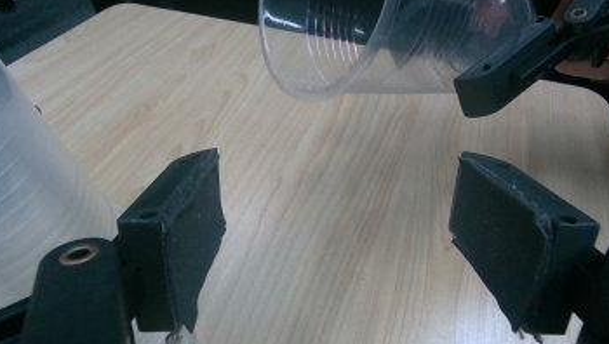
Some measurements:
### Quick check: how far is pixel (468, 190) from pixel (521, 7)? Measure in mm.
91mm

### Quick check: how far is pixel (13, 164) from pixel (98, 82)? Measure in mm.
338mm

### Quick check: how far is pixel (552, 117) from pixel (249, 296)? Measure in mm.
314mm

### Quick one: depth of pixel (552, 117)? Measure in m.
0.348m

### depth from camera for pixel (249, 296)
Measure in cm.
22.9cm

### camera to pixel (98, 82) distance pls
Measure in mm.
385mm

